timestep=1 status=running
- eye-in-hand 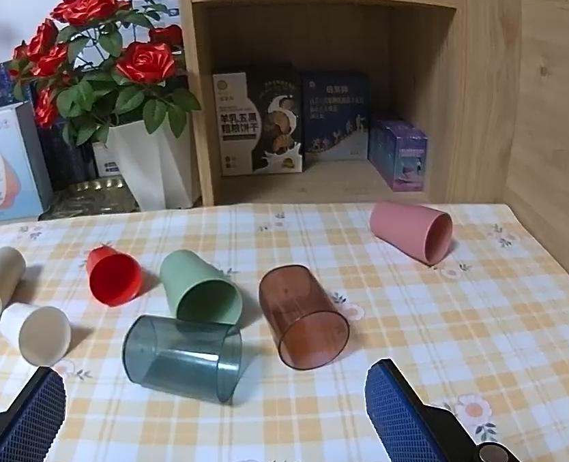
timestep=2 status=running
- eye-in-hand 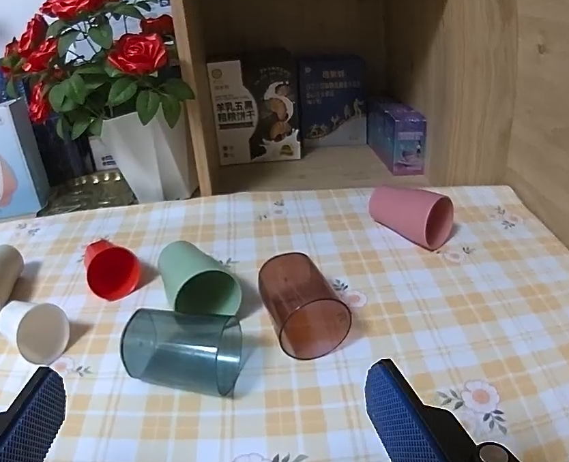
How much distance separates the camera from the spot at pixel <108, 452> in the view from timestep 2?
29.0 cm.
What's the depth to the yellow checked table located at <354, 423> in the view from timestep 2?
32.1 cm.
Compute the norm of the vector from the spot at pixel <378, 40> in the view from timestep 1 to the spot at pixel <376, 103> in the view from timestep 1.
15.5 cm.
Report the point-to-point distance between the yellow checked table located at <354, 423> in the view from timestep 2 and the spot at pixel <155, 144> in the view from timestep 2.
51.7 cm.
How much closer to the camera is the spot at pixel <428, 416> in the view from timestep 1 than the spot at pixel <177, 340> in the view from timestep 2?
23.9 cm.
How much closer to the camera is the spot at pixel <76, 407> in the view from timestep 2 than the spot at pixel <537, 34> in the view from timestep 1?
21.2 cm.
